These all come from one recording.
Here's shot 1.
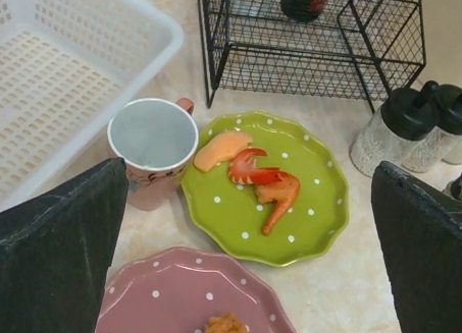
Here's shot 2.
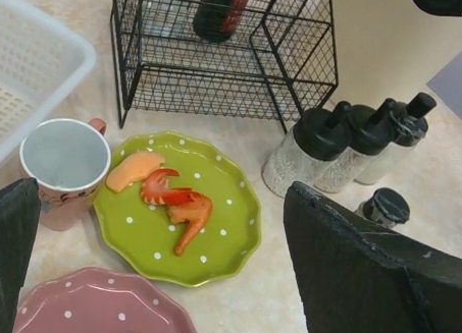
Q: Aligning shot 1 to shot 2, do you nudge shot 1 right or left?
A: Left.
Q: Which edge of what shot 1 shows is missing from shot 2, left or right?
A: Left.
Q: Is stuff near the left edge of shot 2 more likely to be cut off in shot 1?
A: No.
